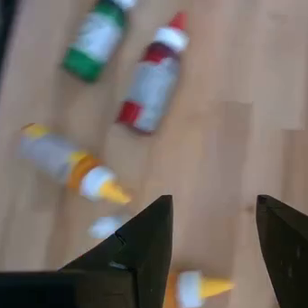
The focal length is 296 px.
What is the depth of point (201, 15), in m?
0.29
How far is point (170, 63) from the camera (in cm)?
25.6
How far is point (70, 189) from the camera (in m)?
0.29
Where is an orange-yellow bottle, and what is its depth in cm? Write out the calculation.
Location: (71, 167)
Edges: (22, 136), (129, 200)
Span in pixels = √((129 − 22)² + (200 − 136)²) = 125 px
True span ≈ 11.4 cm
Depth = focal length × true span ÷ span in pixels = 296 × 11.4 ÷ 125 = 27.0 cm
